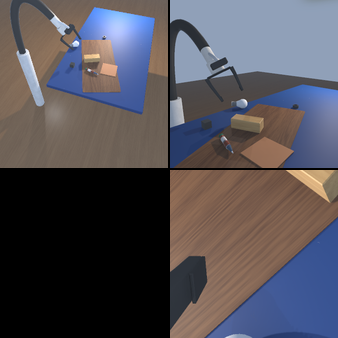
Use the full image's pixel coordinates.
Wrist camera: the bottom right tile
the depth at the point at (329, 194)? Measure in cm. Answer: 20.7
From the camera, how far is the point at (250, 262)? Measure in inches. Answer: 9.8
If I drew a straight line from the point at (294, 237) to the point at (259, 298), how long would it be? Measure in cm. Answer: 6.7
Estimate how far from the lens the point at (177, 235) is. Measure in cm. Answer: 29.8
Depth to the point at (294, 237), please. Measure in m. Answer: 0.232
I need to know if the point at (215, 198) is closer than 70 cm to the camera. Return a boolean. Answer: True
